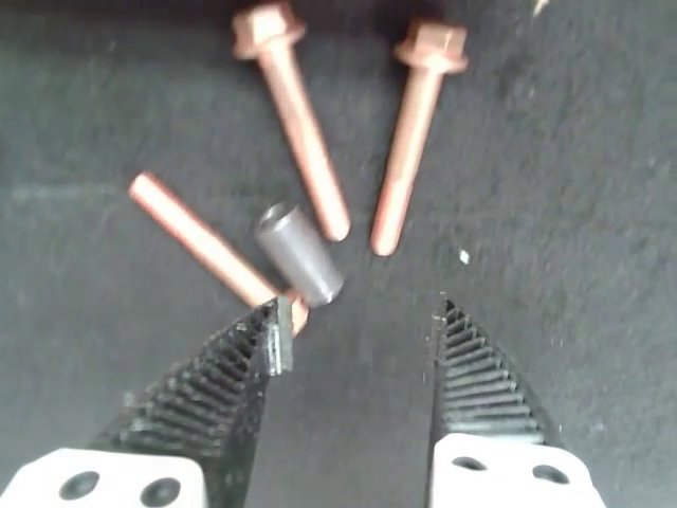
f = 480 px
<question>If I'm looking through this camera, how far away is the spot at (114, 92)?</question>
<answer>0.132 metres</answer>
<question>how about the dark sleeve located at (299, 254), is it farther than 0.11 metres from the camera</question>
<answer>Yes</answer>
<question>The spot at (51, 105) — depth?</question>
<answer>0.134 metres</answer>
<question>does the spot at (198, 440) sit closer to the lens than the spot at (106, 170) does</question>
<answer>Yes</answer>
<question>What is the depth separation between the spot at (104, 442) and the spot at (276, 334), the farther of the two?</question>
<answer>0.042 metres</answer>
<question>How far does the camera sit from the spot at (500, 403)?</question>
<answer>0.091 metres</answer>
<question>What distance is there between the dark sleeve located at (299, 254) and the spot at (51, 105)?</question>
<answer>0.081 metres</answer>
